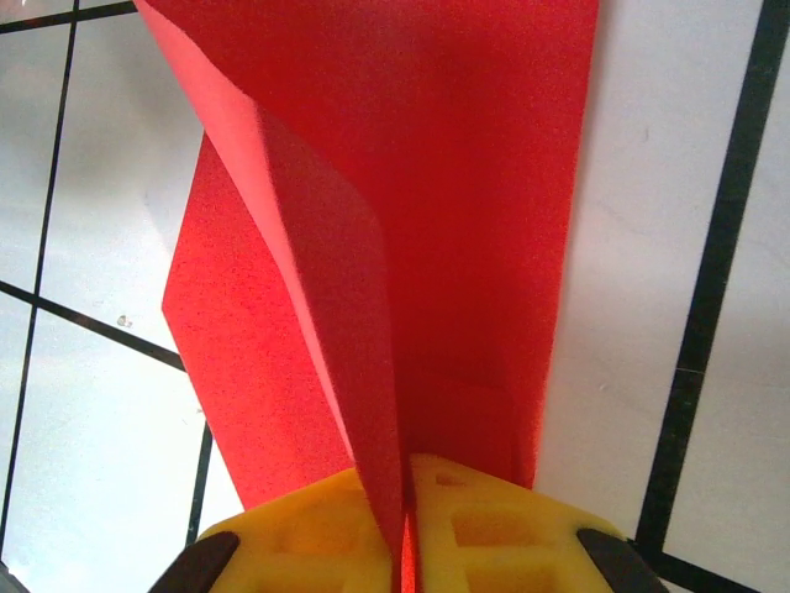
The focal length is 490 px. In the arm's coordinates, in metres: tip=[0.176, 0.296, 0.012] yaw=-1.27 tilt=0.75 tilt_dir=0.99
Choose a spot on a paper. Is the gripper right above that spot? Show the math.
Paper: at (469, 185)
Going straight down, the gripper lands at: (413, 477)
Error right in the image ≈ 0.016 m
Error up in the image ≈ 0.055 m
Image right, in the arm's axes = (cos(yaw), sin(yaw)) = (cos(-1.27), sin(-1.27)) = (0.296, -0.955)
Image up, in the arm's axes = (-sin(yaw), cos(yaw)) = (0.955, 0.296)
Move = error right * image right + error up * image up = 0.016 * (0.296, -0.955) + 0.055 * (0.955, 0.296) = (0.057, 0.001) m
Target = tip + move = (0.176, 0.296) + (0.057, 0.001) = (0.233, 0.297) m
Length of the move = sqrt(0.057^2 + 0.001^2) = 0.057 m
Lined up (within 0.02 m)? 0.057 >= 0.02, so no
